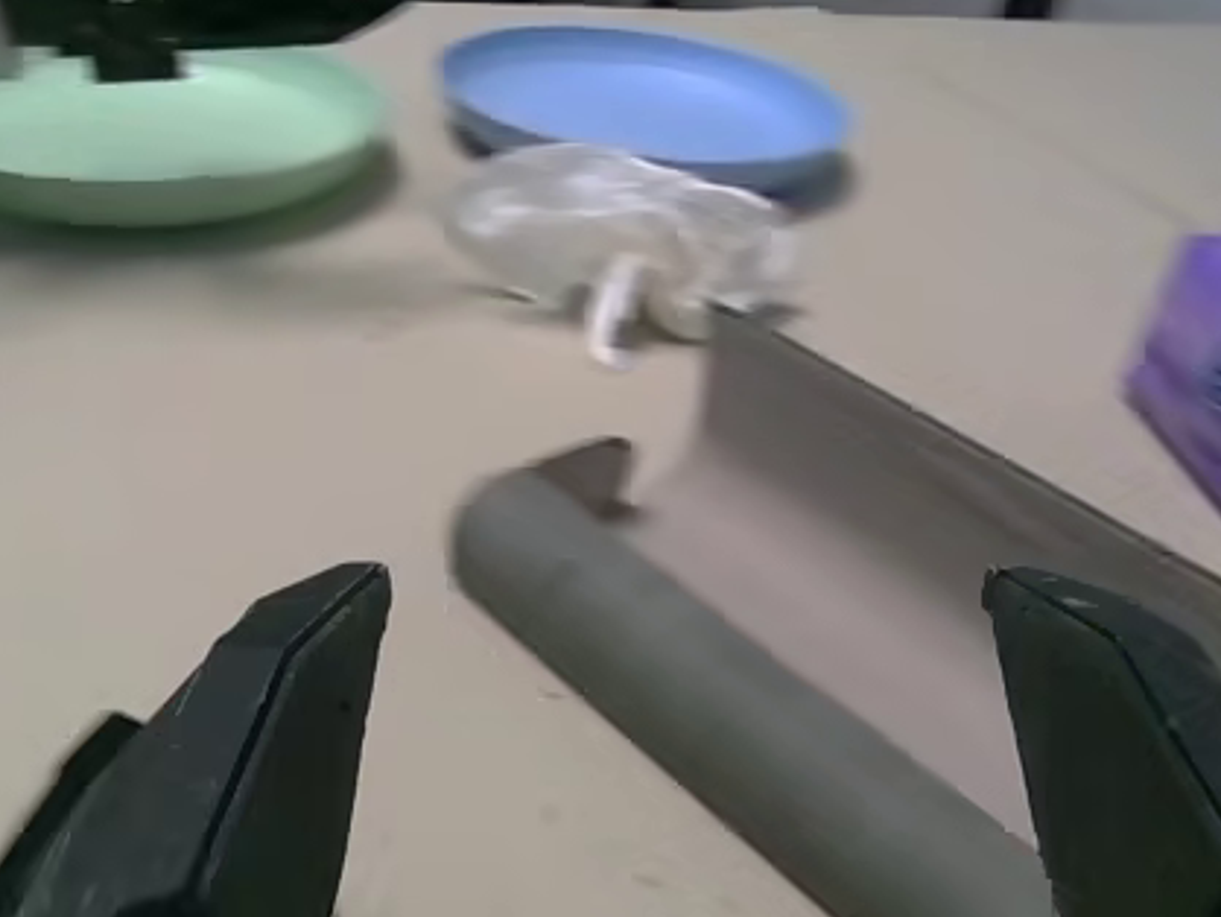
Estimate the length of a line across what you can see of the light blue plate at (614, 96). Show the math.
True size ≈ 18.1 cm
Endpoints: (443, 69), (844, 134)
Size in the image = √((844 − 443)² + (134 − 69)²) = 406 px
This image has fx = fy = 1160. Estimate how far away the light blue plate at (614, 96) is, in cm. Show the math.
Depth = focal length × true size / size in the image = 1160 × 18.1 / 406 = 51.7 cm
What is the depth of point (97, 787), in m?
0.08
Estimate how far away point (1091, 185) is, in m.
0.56
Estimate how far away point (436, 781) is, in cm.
21.9
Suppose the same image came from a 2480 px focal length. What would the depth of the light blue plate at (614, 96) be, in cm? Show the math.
Depth = focal length × true size / size in the image = 2480 × 18.1 / 406 = 110.6 cm
